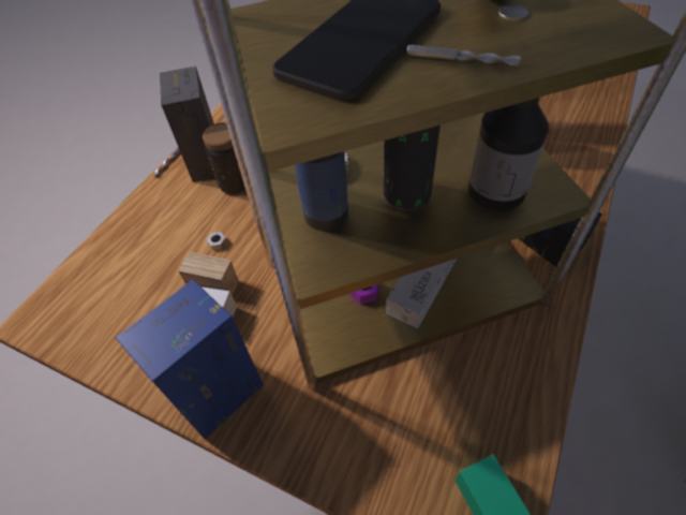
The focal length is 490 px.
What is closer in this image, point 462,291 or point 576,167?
point 462,291

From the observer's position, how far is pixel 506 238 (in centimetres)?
50.9

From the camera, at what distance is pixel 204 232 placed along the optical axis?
787mm

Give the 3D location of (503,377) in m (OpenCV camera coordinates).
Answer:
(0.202, 0.151, 0.614)

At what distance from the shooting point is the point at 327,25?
40.0cm

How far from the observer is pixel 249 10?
440 millimetres

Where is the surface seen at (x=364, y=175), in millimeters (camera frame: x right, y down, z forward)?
(25, -95, 563)

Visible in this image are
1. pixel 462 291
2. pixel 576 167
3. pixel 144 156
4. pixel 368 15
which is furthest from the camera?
pixel 144 156

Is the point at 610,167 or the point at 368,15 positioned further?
the point at 610,167

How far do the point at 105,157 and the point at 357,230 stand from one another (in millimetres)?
2259

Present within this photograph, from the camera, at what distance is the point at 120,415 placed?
159.0 centimetres

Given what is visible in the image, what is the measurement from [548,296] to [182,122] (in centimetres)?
59.9

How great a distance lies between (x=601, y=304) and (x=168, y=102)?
161.4 centimetres

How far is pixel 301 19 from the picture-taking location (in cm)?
42.5

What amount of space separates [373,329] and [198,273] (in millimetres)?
253

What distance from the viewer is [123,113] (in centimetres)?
259.6

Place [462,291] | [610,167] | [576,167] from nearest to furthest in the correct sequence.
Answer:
1. [610,167]
2. [462,291]
3. [576,167]

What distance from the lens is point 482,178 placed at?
49.9cm

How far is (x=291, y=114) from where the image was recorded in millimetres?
344

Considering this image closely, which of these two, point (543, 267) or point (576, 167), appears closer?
point (543, 267)

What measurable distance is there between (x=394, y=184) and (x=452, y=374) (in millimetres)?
269

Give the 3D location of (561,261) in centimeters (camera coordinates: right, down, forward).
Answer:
(26.7, 0.5, 59.7)

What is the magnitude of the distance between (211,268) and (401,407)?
31.5 centimetres
